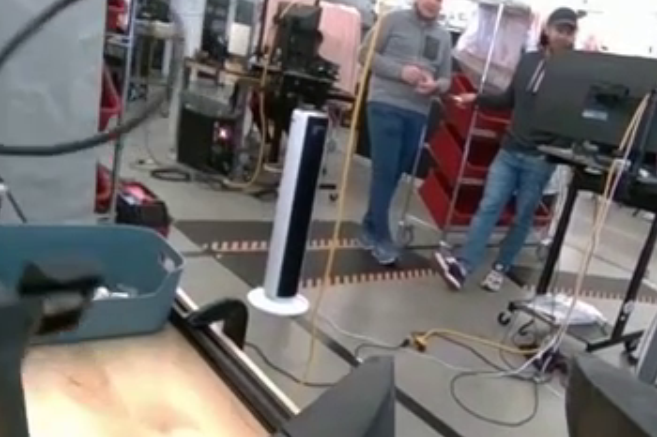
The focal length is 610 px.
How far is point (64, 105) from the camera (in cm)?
208.7
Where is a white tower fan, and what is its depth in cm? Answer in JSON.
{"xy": [293, 210], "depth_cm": 276.1}
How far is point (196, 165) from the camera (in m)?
4.941
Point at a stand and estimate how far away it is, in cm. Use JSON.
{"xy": [562, 231], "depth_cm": 341.6}
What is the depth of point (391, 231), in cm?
418.6
